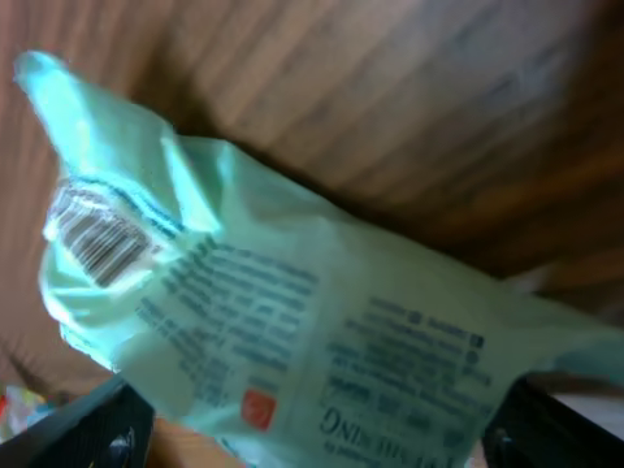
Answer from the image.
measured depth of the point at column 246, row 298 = 3 in
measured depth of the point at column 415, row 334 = 3 in
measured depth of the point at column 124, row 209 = 3 in
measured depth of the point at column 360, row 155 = 3 in
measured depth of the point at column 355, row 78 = 3 in
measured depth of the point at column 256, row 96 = 4 in
